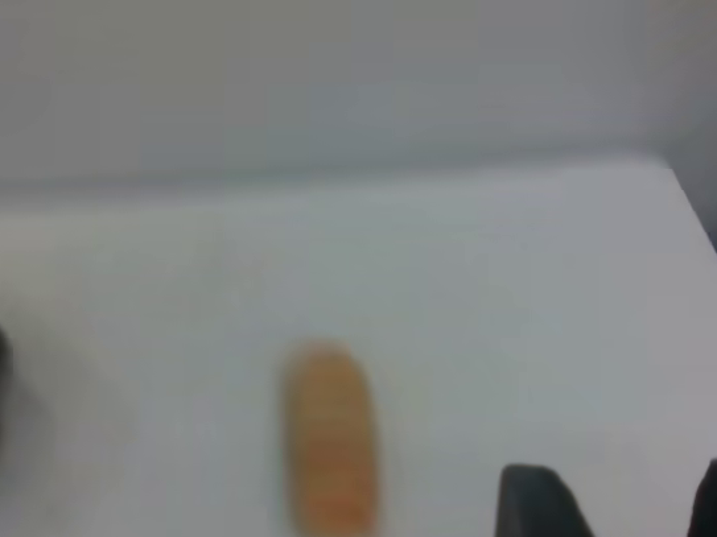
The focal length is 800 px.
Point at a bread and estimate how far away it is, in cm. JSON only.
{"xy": [330, 442], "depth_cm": 51.5}
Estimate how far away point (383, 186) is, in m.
0.737
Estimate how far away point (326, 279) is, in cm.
66.6
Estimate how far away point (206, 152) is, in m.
0.717
